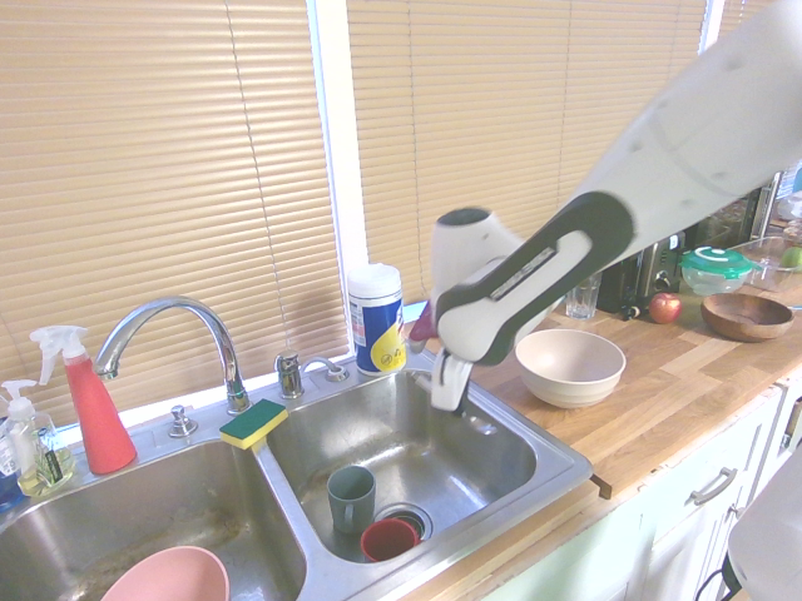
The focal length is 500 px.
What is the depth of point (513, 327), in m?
0.516
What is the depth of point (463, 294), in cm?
54.5
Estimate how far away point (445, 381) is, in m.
0.669
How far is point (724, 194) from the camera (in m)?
0.412
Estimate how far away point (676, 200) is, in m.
0.416
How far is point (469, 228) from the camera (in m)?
0.609
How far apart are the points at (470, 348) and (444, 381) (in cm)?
13.4
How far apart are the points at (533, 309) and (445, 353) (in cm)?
19.1
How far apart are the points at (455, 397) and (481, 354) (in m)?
0.161
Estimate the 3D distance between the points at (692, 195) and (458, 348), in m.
0.271
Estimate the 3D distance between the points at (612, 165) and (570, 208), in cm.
4.9
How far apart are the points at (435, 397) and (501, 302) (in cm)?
22.7
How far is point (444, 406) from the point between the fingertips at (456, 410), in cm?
14.8
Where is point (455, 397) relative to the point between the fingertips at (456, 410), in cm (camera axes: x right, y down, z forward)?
-1.7, -4.8, -14.0
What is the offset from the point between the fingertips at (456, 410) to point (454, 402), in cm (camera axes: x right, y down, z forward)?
-2.0, -4.2, -14.3
